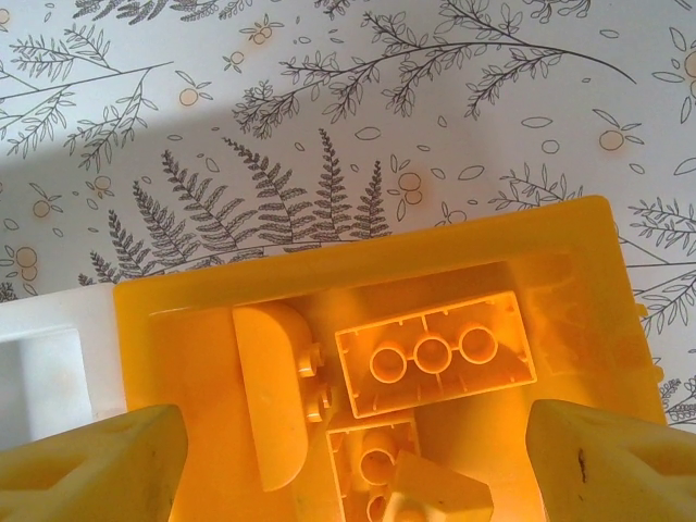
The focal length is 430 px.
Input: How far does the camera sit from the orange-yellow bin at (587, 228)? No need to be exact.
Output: 9 cm.
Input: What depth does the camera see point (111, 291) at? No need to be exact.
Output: 11 cm.
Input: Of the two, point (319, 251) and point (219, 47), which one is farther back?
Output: Point (219, 47).
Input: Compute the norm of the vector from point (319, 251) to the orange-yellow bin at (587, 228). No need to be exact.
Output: 6 cm.
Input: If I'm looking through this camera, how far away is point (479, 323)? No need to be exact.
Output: 15 cm.
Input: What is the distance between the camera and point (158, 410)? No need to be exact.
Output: 9 cm.
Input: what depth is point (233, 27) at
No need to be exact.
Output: 19 cm.
